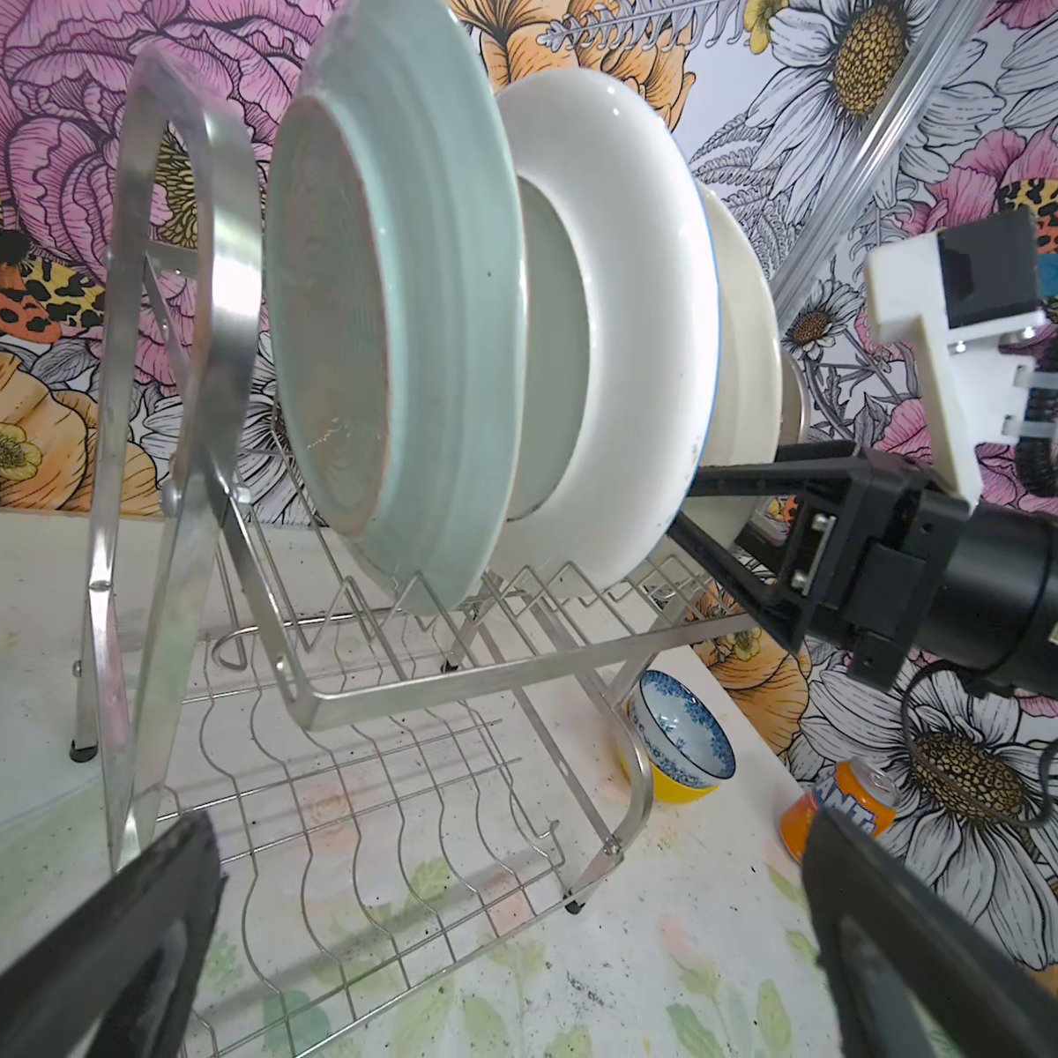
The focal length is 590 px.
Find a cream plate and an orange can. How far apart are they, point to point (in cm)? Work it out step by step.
Cream plate: at (598, 156), depth ≈ 19.4 cm
Orange can: at (856, 791), depth ≈ 57.7 cm
Difference in the image plane ≈ 47.5 cm
Depth difference = 57.7 - 19.4 = 38.3 cm
Distance = sqrt(difference in the image plane^2 + depth difference^2) = sqrt(47.5^2 + 38.3^2) = 61.0 cm
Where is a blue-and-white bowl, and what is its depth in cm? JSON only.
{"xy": [697, 769], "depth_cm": 53.9}
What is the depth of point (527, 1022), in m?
0.402
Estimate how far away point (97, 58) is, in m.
0.420
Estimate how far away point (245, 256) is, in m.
0.143
